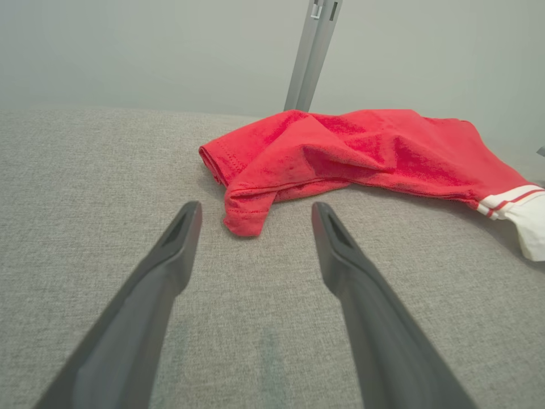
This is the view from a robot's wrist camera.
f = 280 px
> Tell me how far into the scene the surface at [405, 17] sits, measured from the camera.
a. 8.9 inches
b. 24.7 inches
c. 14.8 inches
b.
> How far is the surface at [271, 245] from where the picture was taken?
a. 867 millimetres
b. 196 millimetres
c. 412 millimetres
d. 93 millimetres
b.
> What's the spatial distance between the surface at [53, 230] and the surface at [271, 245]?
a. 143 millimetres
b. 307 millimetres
a.
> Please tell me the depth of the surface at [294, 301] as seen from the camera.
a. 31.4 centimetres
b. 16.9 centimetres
b.
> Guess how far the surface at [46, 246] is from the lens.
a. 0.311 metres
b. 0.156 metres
b.
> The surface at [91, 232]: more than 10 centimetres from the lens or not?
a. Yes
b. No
a.
